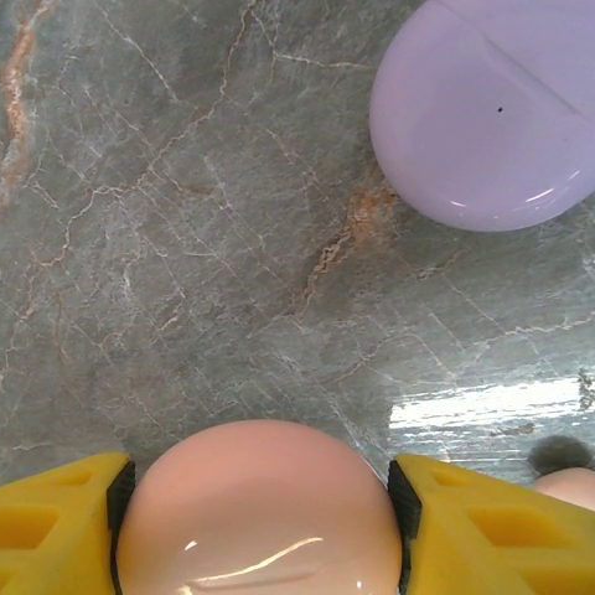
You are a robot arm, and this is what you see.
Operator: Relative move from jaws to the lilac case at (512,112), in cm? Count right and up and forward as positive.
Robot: [4.5, 6.4, 2.5]
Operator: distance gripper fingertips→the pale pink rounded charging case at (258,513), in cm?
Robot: 2.1
